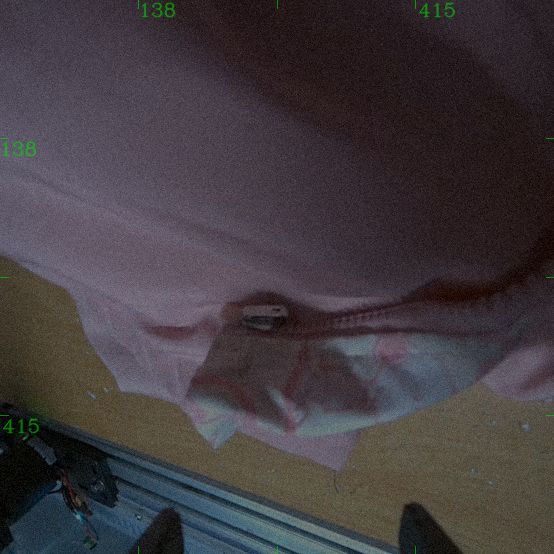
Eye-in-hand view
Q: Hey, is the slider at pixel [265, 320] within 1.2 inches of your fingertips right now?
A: no
